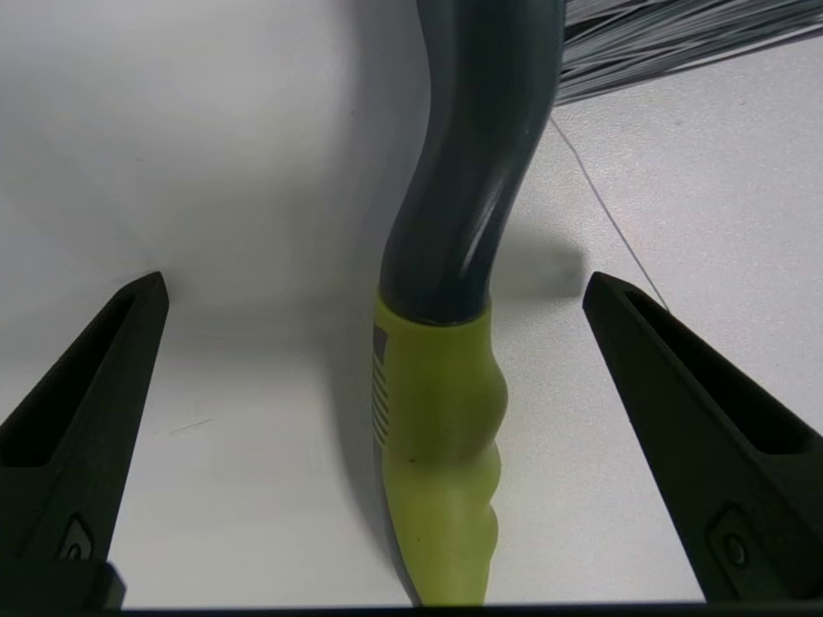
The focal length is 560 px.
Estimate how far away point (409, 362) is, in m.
0.107
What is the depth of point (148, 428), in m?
0.143
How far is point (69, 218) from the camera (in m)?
0.119
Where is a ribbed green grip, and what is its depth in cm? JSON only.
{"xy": [440, 454], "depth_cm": 11.5}
